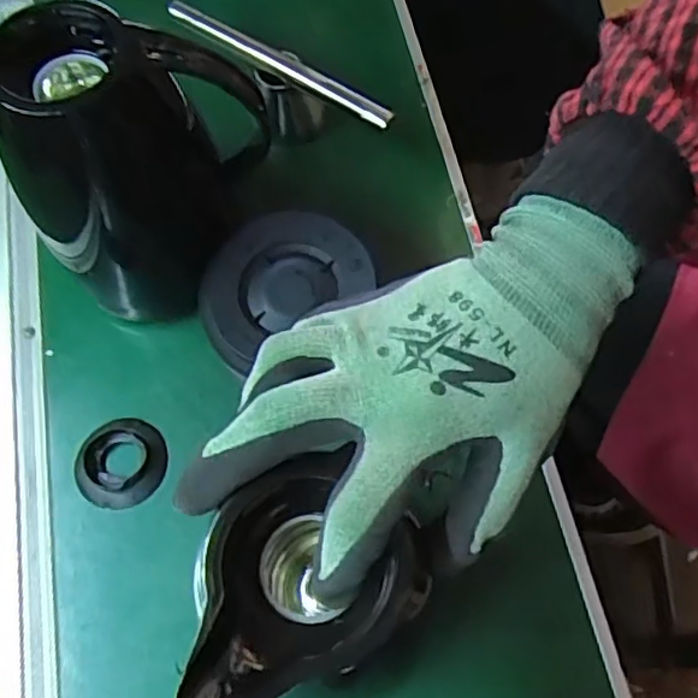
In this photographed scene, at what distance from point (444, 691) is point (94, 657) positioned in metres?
0.215

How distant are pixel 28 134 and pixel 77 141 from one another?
0.024 meters

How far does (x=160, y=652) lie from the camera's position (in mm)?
429

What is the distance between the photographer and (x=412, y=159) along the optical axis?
568 mm

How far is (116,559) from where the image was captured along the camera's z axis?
1.473 ft

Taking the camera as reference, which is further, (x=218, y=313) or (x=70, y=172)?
(x=218, y=313)

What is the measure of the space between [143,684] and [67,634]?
0.193 ft

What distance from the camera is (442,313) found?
26.5 centimetres

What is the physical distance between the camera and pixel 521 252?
265 millimetres

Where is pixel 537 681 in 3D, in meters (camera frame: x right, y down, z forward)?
(0.114, 0.201, 0.422)

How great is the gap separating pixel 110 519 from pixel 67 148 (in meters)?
0.236

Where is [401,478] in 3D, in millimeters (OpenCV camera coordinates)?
(18, 46, 246)

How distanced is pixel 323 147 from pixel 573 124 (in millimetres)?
311

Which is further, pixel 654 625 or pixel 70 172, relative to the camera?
pixel 654 625

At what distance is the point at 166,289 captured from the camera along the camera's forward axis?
1.626 ft

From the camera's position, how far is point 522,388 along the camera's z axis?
0.830 feet

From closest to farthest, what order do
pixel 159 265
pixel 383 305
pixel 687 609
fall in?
1. pixel 383 305
2. pixel 159 265
3. pixel 687 609

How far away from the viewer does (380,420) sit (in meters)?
0.253

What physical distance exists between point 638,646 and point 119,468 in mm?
682

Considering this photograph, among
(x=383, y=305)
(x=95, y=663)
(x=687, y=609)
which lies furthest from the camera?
(x=687, y=609)

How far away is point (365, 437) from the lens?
0.256 meters

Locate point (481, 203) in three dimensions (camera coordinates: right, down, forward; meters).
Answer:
(0.277, -0.302, 1.456)

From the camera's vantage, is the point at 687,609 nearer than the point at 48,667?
No
